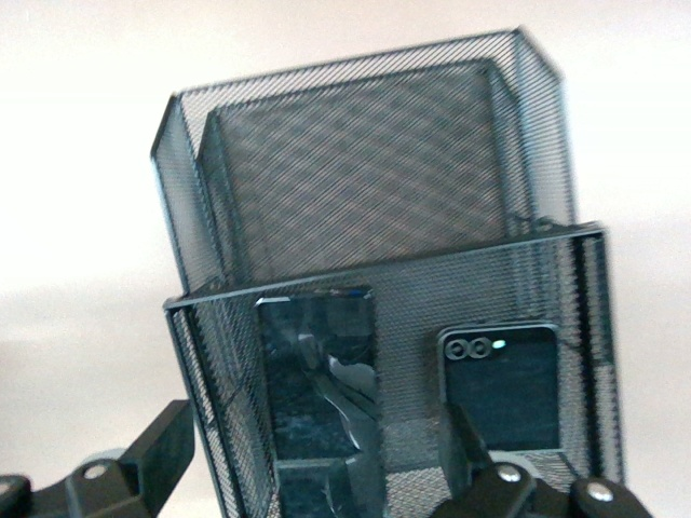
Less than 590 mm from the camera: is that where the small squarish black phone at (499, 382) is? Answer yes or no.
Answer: yes
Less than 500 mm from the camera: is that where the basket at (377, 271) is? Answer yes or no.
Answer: yes
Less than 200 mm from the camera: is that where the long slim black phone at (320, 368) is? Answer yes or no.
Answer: no
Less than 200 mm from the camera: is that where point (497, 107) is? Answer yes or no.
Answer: no
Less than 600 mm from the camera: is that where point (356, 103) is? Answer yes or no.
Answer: yes
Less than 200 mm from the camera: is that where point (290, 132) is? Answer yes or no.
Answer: no
